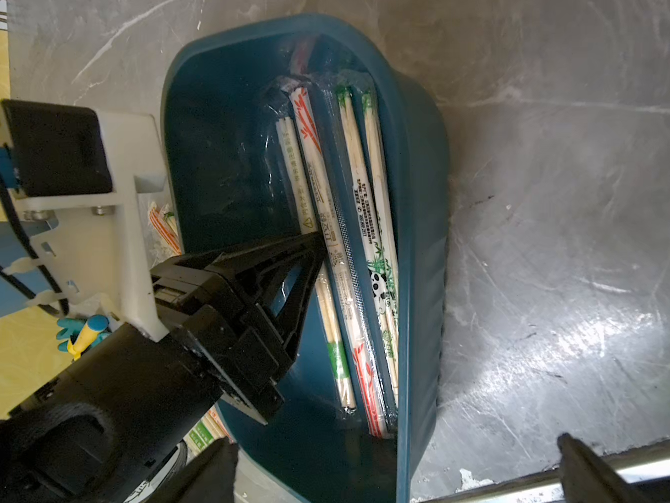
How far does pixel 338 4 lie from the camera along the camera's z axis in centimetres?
19.1

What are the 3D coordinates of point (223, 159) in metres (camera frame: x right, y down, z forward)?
(-0.064, -0.050, 0.213)

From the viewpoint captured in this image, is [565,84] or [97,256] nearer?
[565,84]

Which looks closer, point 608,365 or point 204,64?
point 608,365

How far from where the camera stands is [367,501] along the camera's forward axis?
20.1 cm

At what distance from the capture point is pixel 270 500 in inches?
15.47

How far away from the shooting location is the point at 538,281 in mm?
154

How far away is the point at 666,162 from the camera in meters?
0.115

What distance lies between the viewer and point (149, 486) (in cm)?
35.7

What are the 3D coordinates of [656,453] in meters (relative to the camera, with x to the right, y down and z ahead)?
(0.152, 0.090, 0.136)

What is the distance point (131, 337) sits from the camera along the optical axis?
0.157m

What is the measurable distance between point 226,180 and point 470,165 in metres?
0.143

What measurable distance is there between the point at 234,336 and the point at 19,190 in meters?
0.087

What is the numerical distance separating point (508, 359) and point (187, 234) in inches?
7.68

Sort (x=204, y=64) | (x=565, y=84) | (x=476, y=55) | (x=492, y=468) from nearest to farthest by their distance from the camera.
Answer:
(x=565, y=84)
(x=476, y=55)
(x=204, y=64)
(x=492, y=468)

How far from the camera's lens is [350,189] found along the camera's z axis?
0.199 metres

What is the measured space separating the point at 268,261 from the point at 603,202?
0.527ft

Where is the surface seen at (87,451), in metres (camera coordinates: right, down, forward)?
(-0.091, 0.070, 0.138)

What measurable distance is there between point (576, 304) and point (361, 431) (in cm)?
17.1

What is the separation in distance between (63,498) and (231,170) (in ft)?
0.515

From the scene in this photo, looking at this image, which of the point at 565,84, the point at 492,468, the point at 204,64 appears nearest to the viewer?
the point at 565,84

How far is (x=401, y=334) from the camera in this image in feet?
0.424

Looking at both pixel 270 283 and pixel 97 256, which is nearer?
pixel 97 256
